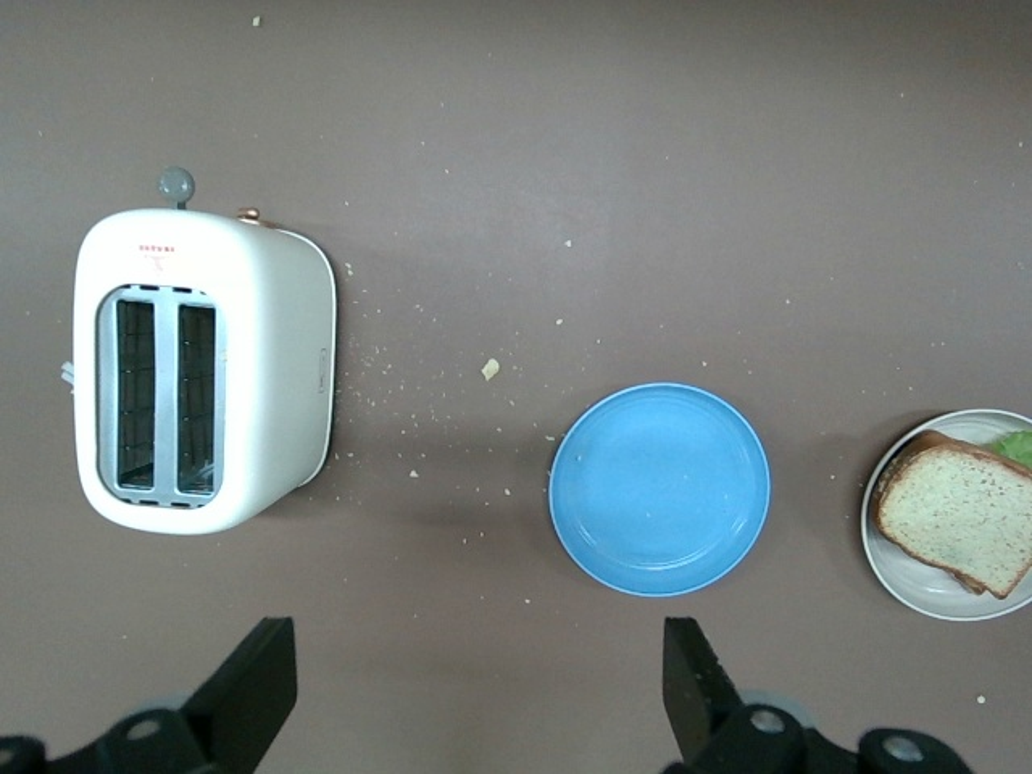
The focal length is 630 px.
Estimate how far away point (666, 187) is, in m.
0.55
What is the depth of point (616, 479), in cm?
57.8
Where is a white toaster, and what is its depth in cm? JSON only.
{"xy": [205, 313], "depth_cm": 42.8}
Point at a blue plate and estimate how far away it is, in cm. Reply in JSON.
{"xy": [661, 474], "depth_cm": 57.7}
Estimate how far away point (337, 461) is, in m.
0.58
